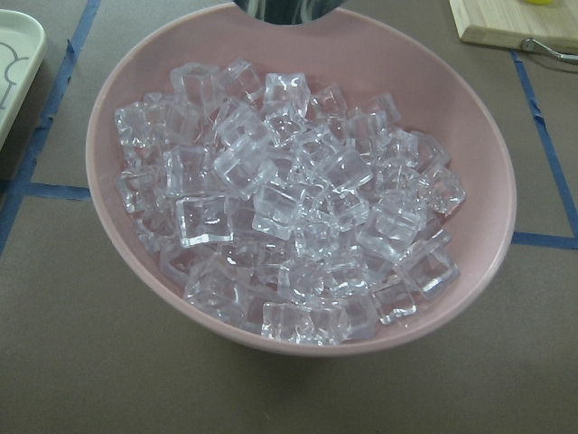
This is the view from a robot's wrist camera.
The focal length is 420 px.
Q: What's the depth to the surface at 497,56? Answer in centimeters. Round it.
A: Approximately 41cm.
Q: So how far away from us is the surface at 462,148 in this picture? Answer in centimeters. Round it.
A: Approximately 24cm.
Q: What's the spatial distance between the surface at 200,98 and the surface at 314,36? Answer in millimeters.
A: Approximately 81mm.
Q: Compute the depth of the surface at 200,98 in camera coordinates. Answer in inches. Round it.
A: Approximately 10in.
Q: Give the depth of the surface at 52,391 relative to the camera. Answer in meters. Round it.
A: Approximately 0.22m.
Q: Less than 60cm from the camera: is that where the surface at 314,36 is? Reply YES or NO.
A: YES.
